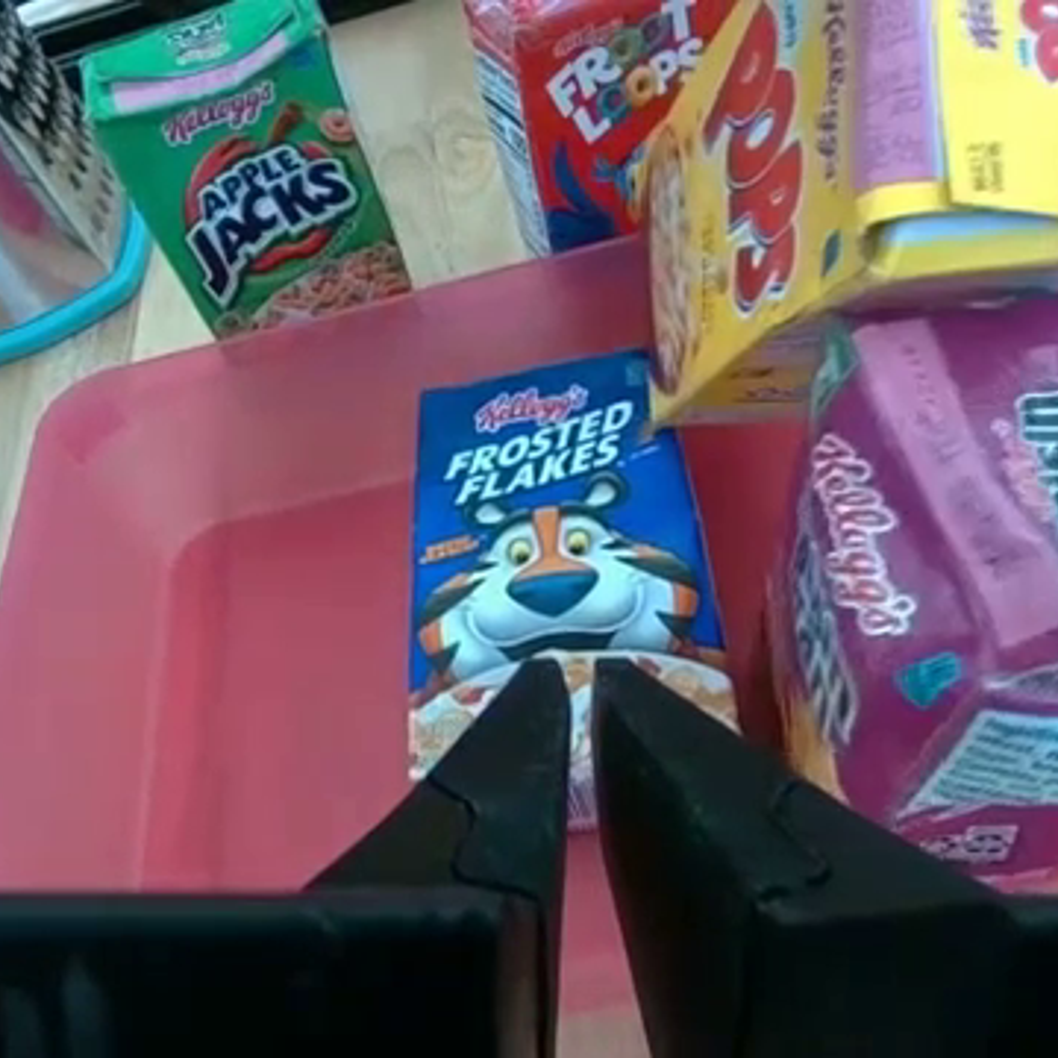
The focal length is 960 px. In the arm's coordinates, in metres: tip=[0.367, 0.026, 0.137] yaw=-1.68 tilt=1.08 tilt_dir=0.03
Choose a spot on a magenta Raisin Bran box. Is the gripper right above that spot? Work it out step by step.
Magenta Raisin Bran box: at (1038, 656)
Spot straight below the gripper: (676, 1001)
Offset right in the image ≈ 0.055 m
Offset up in the image ≈ 0.006 m
Image right, in the arm's axes = (cos(yaw), sin(yaw)) = (cos(-1.68), sin(-1.68)) = (-0.109, -0.994)
Image up, in the arm's axes = (-sin(yaw), cos(yaw)) = (0.994, -0.109)
Move = offset right × image right + offset up × image up = 0.055 × (-0.109, -0.994) + 0.006 × (0.994, -0.109) = (0.000, -0.055) m
New position = tip + move = (0.367, 0.026) + (0.000, -0.055) = (0.367, -0.029) m
Length of the move = √(0.000² + (-0.055)²) = 0.055 m
Lined up (within 0.02 m)? 0.055 ≥ 0.02, so no
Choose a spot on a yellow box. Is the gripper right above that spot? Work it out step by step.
Yellow box: at (874, 174)
Spot straight below the gripper: (676, 1001)
Offset right in the image ≈ 0.050 m
Offset up in the image ≈ 0.068 m
Image right, in the arm's axes = (cos(yaw), sin(yaw)) = (cos(-1.68), sin(-1.68)) = (-0.109, -0.994)
Image up, in the arm's axes = (-sin(yaw), cos(yaw)) = (0.994, -0.109)
Move = offset right × image right + offset up × image up = 0.050 × (-0.109, -0.994) + 0.068 × (0.994, -0.109) = (0.062, -0.057) m
New position = tip + move = (0.367, 0.026) + (0.062, -0.057) = (0.429, -0.031) m
Length of the move = √(0.062² + (-0.057)²) = 0.084 m
Lined up (within 0.02 m)? 0.084 ≥ 0.02, so no
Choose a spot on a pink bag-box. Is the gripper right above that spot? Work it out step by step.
Pink bag-box: at (183, 753)
Spot straight below the gripper: (676, 1001)
Offset right in the image ≈ -0.130 m
Offset up in the image ≈ 0.071 m
Image right, in the arm's axes = (cos(yaw), sin(yaw)) = (cos(-1.68), sin(-1.68)) = (-0.109, -0.994)
Image up, in the arm's axes = (-sin(yaw), cos(yaw)) = (0.994, -0.109)
Move = offset right × image right + offset up × image up = -0.130 × (-0.109, -0.994) + 0.071 × (0.994, -0.109) = (0.085, 0.121) m
New position = tip + move = (0.367, 0.026) + (0.085, 0.121) = (0.452, 0.147) m
Length of the move = √(0.085² + 0.121²) = 0.148 m
Lined up (within 0.02 m)? 0.148 ≥ 0.02, so no
